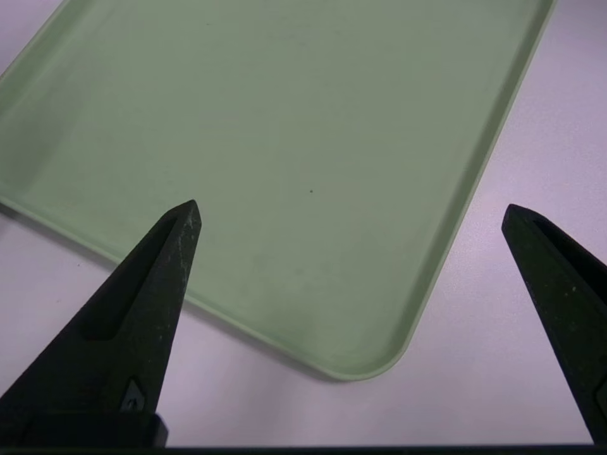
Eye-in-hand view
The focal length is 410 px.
Query: Farther one, the surface at x=535, y=256 or the bare green tray at x=269, y=127?
1. the surface at x=535, y=256
2. the bare green tray at x=269, y=127
Result: 2
Query: Which one is more in the foreground, the surface at x=496, y=272 or the surface at x=113, y=370?
1. the surface at x=496, y=272
2. the surface at x=113, y=370
Result: 2
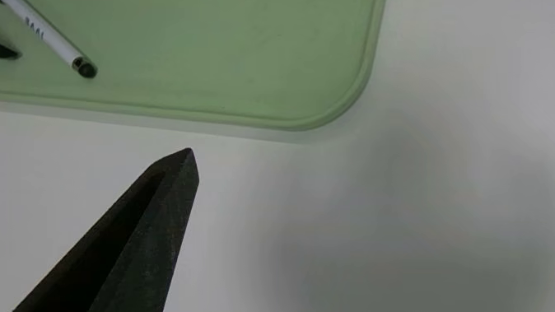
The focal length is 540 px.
Query: Farther one, the surface at x=194, y=235 or the slim white pen at x=29, y=17?
1. the surface at x=194, y=235
2. the slim white pen at x=29, y=17
Result: 2
Query: Which one is more in the foreground, the surface at x=521, y=15 or the surface at x=35, y=12?
1. the surface at x=35, y=12
2. the surface at x=521, y=15
Result: 2
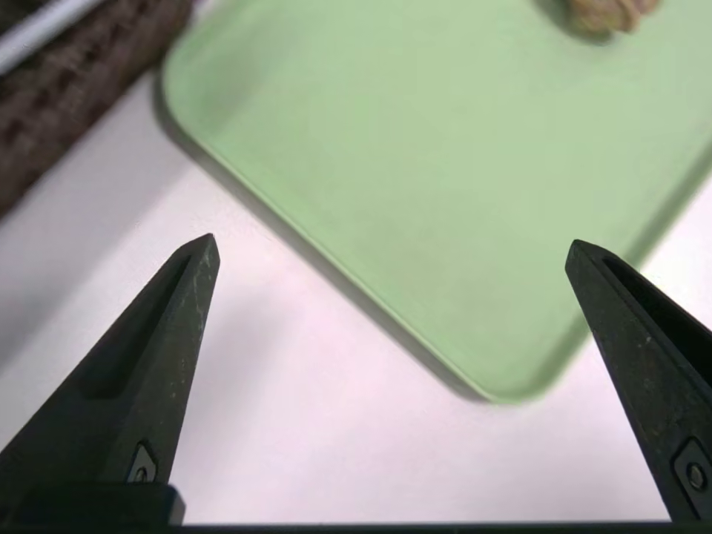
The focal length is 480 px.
Query: Farther one, the surface at x=232, y=167 or the surface at x=31, y=144?
1. the surface at x=232, y=167
2. the surface at x=31, y=144
Result: 1
Query: Which one is more in the foreground, the surface at x=156, y=197 or the surface at x=613, y=294?
1. the surface at x=613, y=294
2. the surface at x=156, y=197
Result: 1
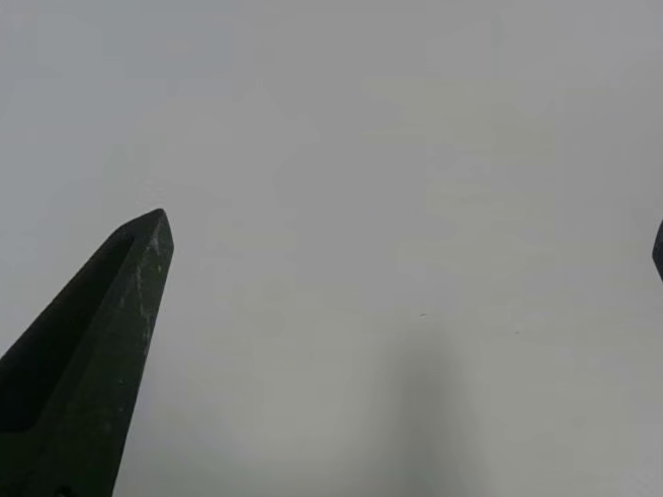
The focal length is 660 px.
Query: Farther one, the surface at x=644, y=87 or the surface at x=117, y=108?
1. the surface at x=117, y=108
2. the surface at x=644, y=87
Result: 1
Query: Which one is more in the foreground, the surface at x=532, y=369 or the surface at x=50, y=416?
1. the surface at x=50, y=416
2. the surface at x=532, y=369
Result: 1
